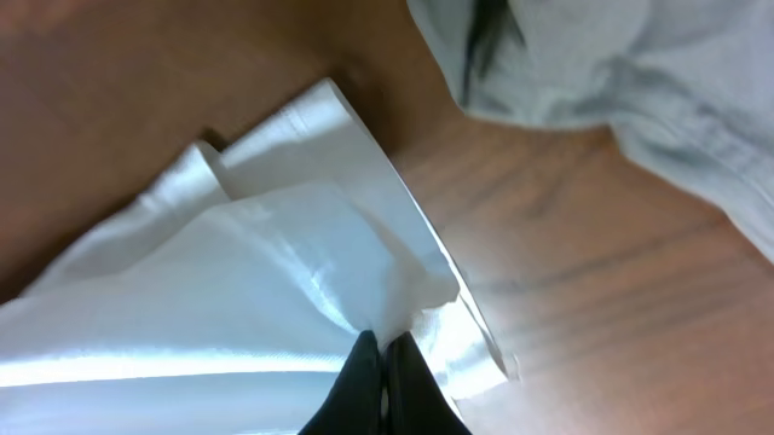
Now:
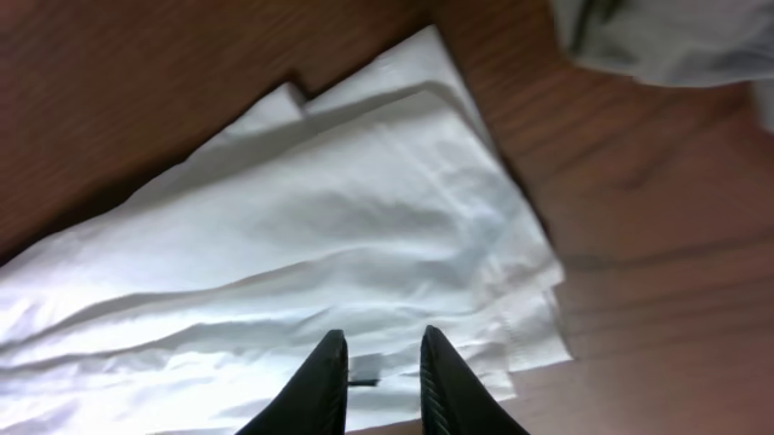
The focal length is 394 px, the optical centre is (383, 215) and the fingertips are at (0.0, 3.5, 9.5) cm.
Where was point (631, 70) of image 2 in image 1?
[510, 119]
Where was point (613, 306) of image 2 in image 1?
[536, 323]
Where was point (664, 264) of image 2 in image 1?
[574, 280]
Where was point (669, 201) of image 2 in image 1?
[567, 224]
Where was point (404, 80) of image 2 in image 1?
[310, 129]
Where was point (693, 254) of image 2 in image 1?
[596, 268]
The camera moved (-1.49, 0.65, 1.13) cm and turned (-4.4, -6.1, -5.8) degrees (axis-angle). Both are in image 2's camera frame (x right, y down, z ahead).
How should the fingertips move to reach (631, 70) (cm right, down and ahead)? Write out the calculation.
Same point in image 1: (510, 119)
Lens distortion: small
Corrected for the turn = (510, 119) rotated by (4.4, 6.1, 5.8) degrees = (573, 98)
Parallax in x = 573 − 631 = -58 px
Pixels from centre = 573 − 383 = 190 px
Depth = (focal length × move right − pixels from centre × move ahead) / parallax = (394 × (-1.49) − 190 × 1.13) / (-58) = (-587.06 − 214.7) / (-58) = -801.76 / (-58) = 13.8 cm
Right of the camera ≈ 8.8 cm
Down from the camera ≈ -5.2 cm
Offset = (right, down, depth) − fingertips = (8.8, -5.2, 13.8) − (0.0, 3.5, 9.5) = (8.8, -8.7, 4.3) cm
If I closed now, would that point be between the fingertips? no
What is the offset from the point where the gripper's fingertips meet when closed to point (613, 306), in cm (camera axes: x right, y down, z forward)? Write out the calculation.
Same point in image 1: (536, 323)
Lens distortion: small
Corrected for the turn = (536, 323) rotated by (4.4, 6.1, 5.8) degrees = (572, 313)
Parallax in x = 572 − 613 = -41 px
Pixels from centre = 572 − 383 = 189 px
Depth = (focal length × move right − pixels from centre × move ahead) / parallax = (394 × (-1.49) − 189 × 1.13) / (-41) = (-587.06 − 213.57) / (-41) = -800.63 / (-41) = 19.5 cm
Right of the camera = (x − centre x) × depth / focal length = (613 − 383) × 19.5 / 394 = 11.4 cm
Down from the camera = (y − centre y) × depth / focal length = (306 − 215) × 19.5 / 394 = 4.5 cm
Offset = (right, down, depth) − fingertips = (11.4, 4.5, 19.5) − (0.0, 3.5, 9.5) = (11.4, 1.0, 10.0) cm
If I closed now, would that point be between the fingertips? no
